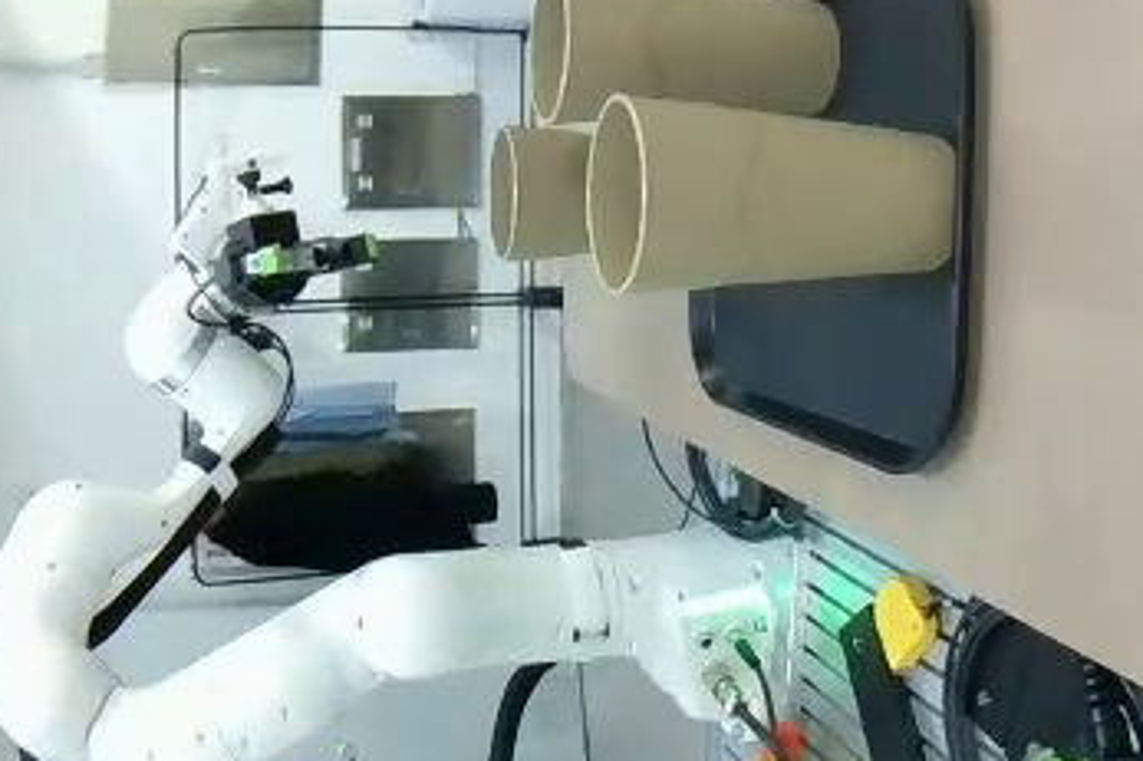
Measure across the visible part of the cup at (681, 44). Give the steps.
Actual size ≈ 16.8 cm
Edges: (531, 44), (838, 44)
Apparent size = 838 − 531 = 307 px
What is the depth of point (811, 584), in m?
1.036
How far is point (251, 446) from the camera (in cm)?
120.8
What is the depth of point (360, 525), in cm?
422.3
